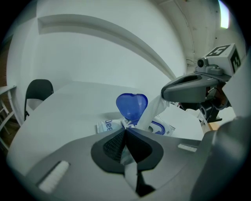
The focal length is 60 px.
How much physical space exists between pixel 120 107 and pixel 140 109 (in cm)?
5.7

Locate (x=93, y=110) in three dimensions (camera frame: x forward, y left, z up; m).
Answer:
(0.194, 0.115, -0.040)

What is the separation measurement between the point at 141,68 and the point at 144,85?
0.36 m

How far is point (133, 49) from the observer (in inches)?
28.68

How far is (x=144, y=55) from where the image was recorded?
85.8 centimetres

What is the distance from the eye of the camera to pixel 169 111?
35.6 centimetres

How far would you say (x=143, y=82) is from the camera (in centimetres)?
111.3

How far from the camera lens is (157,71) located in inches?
47.31

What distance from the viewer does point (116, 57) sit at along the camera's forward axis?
678 mm

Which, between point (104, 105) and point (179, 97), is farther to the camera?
point (104, 105)

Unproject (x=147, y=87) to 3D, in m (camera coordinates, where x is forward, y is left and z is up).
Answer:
(1.236, -0.479, 0.248)

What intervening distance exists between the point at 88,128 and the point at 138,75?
1033 millimetres

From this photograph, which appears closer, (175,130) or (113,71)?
(175,130)

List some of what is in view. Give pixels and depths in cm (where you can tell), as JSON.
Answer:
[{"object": "white wipe", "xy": [151, 114]}, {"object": "upright lid", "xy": [132, 105], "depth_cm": 15.7}]

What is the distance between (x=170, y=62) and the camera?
110.1 cm

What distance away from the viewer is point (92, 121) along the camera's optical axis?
145 mm

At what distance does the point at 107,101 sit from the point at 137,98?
17.8 centimetres

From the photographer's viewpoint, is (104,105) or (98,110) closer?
(98,110)
